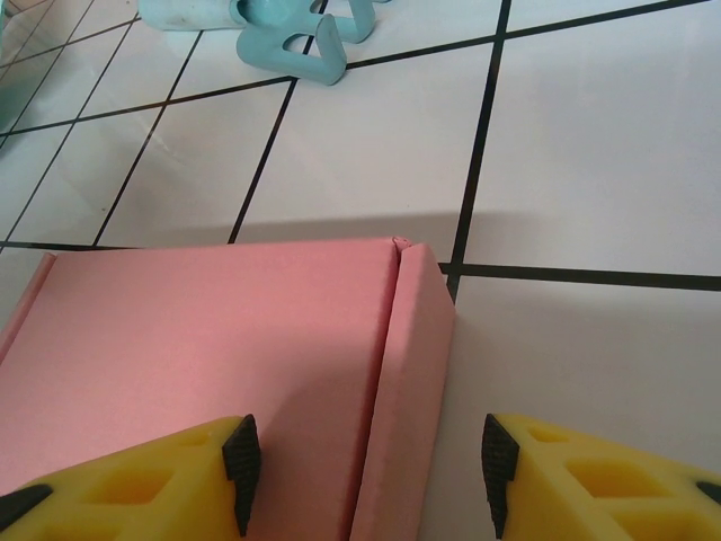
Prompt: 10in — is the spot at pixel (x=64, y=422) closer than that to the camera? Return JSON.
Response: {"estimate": true}

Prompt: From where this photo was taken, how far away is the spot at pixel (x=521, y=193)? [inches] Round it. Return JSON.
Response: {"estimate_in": 6}

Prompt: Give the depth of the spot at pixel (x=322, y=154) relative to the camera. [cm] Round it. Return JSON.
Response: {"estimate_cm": 19}

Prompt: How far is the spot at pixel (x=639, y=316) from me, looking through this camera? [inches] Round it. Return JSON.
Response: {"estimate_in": 4}

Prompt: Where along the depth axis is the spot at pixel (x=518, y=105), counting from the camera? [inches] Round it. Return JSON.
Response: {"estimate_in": 6}

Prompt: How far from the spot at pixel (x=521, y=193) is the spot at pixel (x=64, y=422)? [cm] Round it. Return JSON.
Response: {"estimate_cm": 15}

